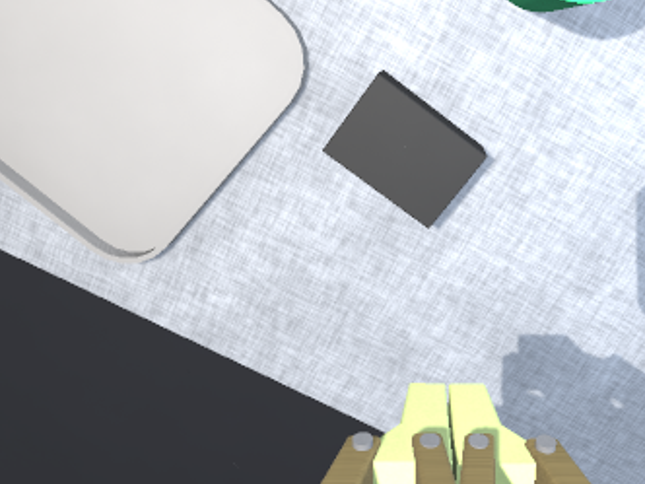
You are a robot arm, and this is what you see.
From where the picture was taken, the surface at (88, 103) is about 402 millimeters away.
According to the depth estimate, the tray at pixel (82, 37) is 387 millimeters from the camera.
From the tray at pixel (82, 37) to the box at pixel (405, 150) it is 217 millimeters.
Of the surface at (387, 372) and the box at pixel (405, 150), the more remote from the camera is the surface at (387, 372).
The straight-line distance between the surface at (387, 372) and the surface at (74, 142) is 266 millimeters.
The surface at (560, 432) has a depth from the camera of 422 millimeters.
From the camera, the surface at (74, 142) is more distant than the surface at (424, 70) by 60 millimeters.
